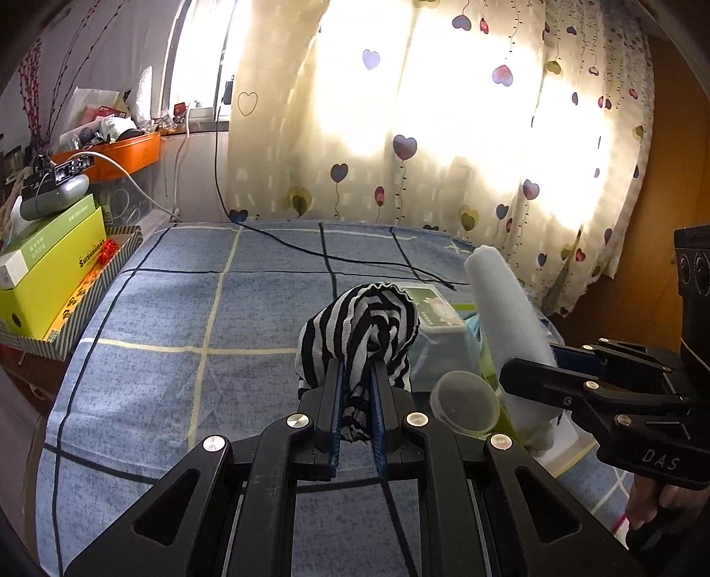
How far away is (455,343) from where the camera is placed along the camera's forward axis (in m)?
0.277

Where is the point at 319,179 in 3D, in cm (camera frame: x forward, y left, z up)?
(55.5, 7.2, 25.8)

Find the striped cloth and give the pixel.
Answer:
(362, 329)

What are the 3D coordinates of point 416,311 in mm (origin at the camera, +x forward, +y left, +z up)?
(138, -32, -7)

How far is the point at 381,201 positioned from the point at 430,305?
1.300 feet

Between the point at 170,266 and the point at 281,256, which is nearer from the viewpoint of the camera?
the point at 170,266

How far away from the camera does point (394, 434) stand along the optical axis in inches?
2.91

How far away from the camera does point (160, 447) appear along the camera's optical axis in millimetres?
173

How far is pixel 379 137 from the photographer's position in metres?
0.548

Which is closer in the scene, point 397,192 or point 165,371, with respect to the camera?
point 165,371

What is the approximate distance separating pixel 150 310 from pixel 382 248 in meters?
0.442

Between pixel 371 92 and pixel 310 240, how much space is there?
14.39 inches

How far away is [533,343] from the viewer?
0.112 m

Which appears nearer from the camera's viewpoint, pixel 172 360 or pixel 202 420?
pixel 202 420

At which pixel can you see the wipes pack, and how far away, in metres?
(437, 311), 0.304 metres

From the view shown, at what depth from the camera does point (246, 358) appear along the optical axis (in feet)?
0.920

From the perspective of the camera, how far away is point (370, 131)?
20.87 inches

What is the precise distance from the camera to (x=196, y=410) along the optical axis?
216 millimetres

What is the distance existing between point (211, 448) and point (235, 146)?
0.563 metres
